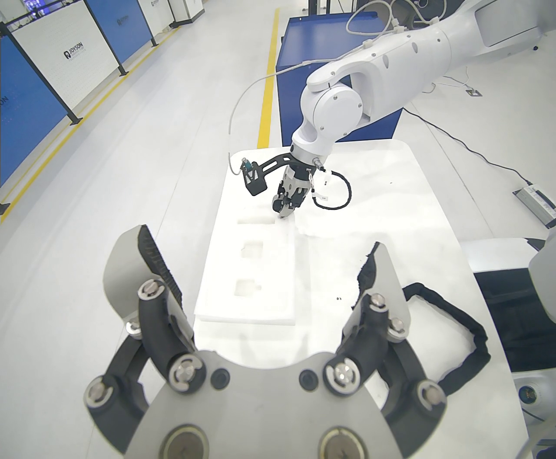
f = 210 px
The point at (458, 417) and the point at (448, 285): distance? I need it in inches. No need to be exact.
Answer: About 9 inches, straight-line.
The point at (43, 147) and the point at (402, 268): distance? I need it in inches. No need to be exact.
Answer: About 146 inches, straight-line.
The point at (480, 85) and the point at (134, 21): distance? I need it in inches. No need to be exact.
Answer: About 204 inches, straight-line.
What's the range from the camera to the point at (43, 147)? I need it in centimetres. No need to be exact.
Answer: That's 230 centimetres.
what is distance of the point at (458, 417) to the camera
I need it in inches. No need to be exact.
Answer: About 12 inches.
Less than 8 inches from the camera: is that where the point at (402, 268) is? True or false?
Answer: False.
